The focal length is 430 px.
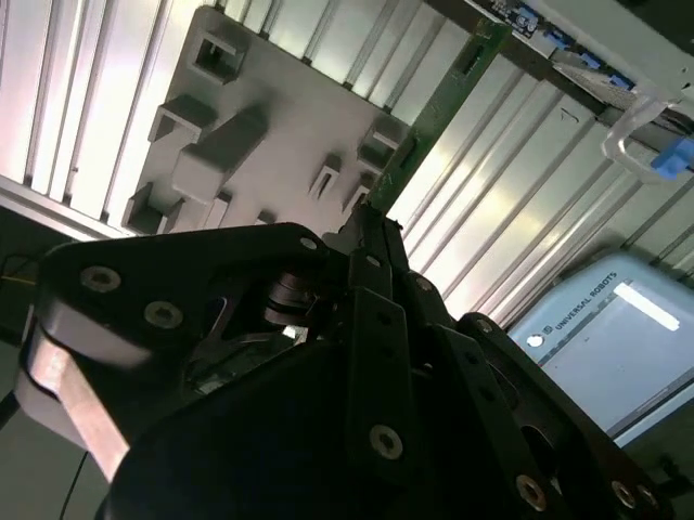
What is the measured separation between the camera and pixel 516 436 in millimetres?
78

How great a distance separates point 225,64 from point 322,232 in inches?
6.87

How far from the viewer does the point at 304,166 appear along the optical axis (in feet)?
1.311

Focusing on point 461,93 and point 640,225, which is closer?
point 461,93

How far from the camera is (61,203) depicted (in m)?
0.442

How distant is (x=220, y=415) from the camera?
0.064 metres

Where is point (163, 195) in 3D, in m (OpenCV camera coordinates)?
(-0.180, -0.060, 0.423)

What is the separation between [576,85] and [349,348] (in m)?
0.366

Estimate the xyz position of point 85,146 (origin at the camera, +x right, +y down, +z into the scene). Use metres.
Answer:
(-0.251, -0.106, 0.410)

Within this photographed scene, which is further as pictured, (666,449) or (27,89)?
(666,449)

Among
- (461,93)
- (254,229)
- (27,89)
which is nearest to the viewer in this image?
(254,229)

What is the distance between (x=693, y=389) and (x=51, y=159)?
0.736 metres

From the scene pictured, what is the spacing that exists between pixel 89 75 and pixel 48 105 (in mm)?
54

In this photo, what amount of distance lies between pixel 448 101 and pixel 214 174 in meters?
0.153

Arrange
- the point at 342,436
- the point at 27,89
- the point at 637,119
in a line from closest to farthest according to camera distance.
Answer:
the point at 342,436
the point at 637,119
the point at 27,89

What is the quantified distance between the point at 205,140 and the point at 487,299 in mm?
336

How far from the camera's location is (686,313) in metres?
0.429

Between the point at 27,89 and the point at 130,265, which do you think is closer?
the point at 130,265

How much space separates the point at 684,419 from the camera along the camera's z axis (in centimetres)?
177.0

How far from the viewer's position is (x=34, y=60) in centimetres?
37.1

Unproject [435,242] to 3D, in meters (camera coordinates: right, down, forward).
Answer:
(0.092, -0.015, 0.440)

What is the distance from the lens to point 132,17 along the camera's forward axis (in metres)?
0.350

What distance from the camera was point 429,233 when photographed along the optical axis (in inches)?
17.14
